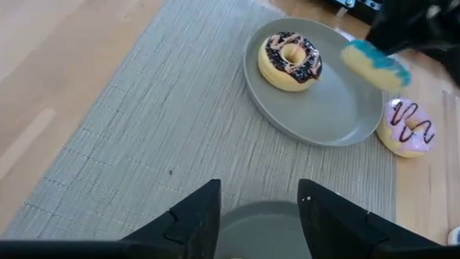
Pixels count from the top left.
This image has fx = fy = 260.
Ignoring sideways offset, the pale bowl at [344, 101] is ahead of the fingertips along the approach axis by 26.6 cm.
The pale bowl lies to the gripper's right.
